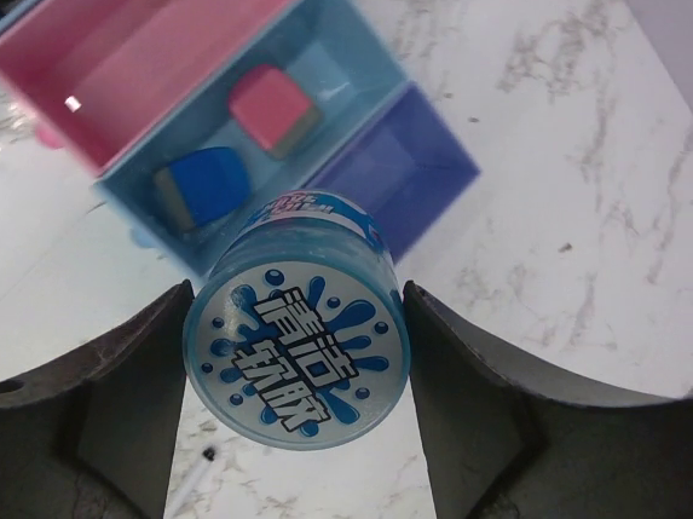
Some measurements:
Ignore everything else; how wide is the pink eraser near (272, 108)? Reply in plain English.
The pink eraser near (272, 108) measures 5.3 cm across.
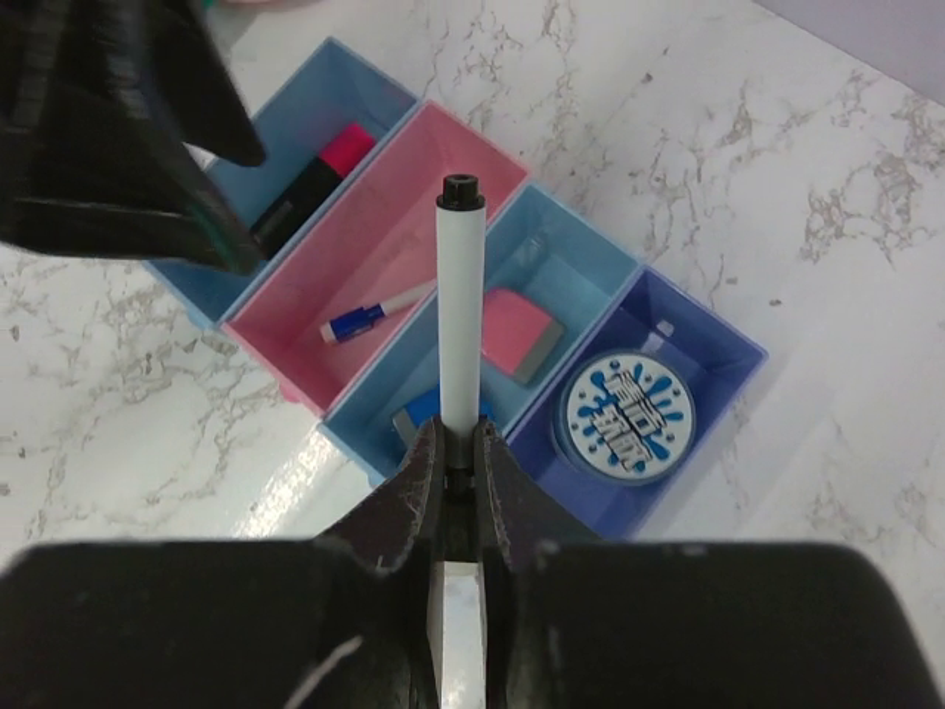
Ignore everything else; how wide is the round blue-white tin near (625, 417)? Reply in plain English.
The round blue-white tin near (625, 417) measures 6.3 cm across.
